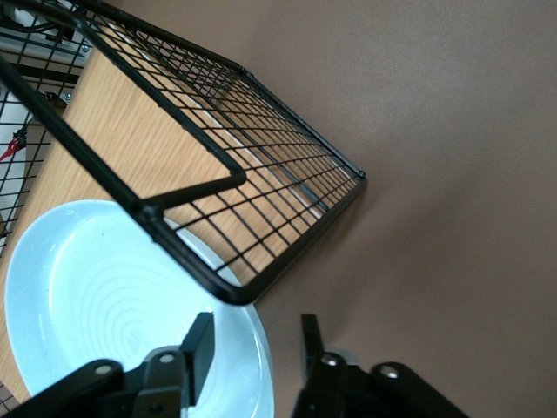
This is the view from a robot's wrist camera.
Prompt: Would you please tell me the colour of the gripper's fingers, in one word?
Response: Black

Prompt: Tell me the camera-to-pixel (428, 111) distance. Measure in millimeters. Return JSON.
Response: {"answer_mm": 272}

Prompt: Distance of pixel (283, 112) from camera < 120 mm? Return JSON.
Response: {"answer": false}

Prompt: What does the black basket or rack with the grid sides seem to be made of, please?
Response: Black metal wire

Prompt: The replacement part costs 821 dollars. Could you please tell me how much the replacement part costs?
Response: 821 dollars

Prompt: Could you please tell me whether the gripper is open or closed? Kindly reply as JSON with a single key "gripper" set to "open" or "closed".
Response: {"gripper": "open"}

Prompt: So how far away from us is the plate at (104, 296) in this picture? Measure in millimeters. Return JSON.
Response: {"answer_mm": 201}

